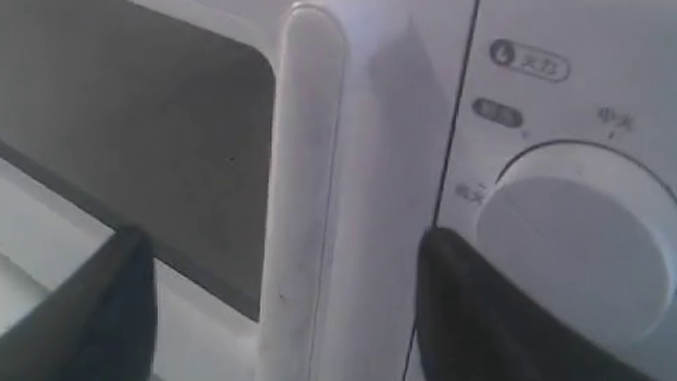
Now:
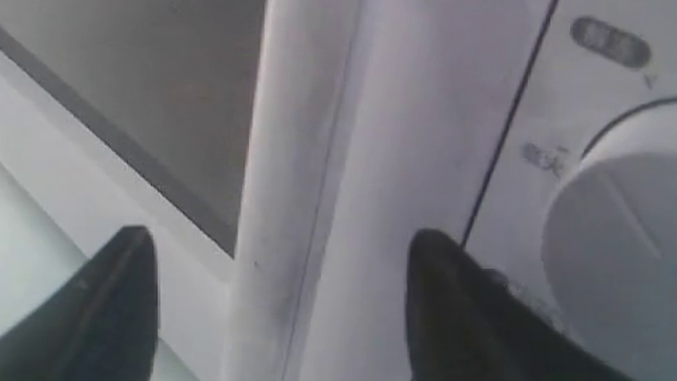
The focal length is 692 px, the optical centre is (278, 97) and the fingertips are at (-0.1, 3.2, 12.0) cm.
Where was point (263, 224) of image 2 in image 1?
[284, 263]
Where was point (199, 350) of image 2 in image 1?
out of view
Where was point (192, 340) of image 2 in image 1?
out of view
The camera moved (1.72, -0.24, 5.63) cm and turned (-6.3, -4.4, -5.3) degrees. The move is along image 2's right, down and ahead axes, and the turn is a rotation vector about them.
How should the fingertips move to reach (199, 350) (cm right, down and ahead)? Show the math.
In image 1: out of view, so can't triangulate
Depth ≈ 24.1 cm
Right of the camera = (x - centre x) * depth / focal length = (199 - 278) * 24.1 / 692 = -2.8 cm
Down from the camera = (y - centre y) * depth / focal length = (350 - 97) * 24.1 / 692 = 8.8 cm
From the fingertips = (right, down, depth) - fingertips = (-2.8, 8.8, 24.1) - (-0.1, 3.2, 12.0) = (-2.7, 5.6, 12.1) cm
Between the fingers? no
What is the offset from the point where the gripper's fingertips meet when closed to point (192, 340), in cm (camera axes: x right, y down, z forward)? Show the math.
In image 1: out of view, so can't triangulate
Depth ≈ 24.2 cm
Right of the camera = (x - centre x) * depth / focal length = (192 - 278) * 24.2 / 692 = -3.0 cm
Down from the camera = (y - centre y) * depth / focal length = (340 - 97) * 24.2 / 692 = 8.5 cm
From the fingertips = (right, down, depth) - fingertips = (-3.0, 8.5, 24.2) - (-0.1, 3.2, 12.0) = (-2.9, 5.3, 12.2) cm
Between the fingers? no
